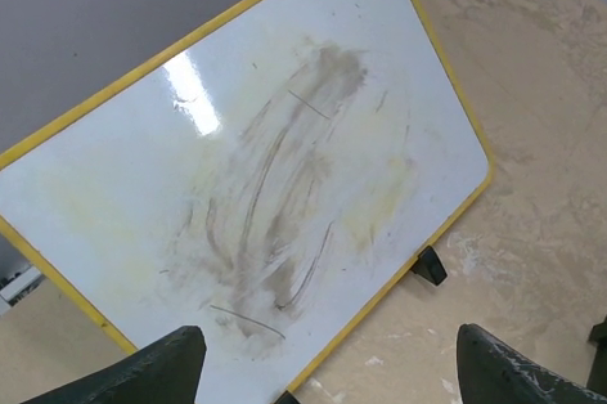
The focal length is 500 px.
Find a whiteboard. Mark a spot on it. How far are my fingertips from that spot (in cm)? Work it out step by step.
Where the fingertips would meet: at (328, 337), depth ≈ 14.8 cm
Whiteboard: at (244, 193), depth ≈ 30.4 cm
Forward = object depth − fingertip depth = 30.4 − 14.8 = 15.6 cm
Right of the fingertips ≈ -5.9 cm
Down from the fingertips ≈ -6.1 cm
Distance = √(forward² + right² + down²) = √(15.6² + (-5.9)² + (-6.1)²) = 17.8 cm
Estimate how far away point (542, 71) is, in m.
0.495
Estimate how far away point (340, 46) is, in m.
0.328
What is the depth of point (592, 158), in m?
0.468
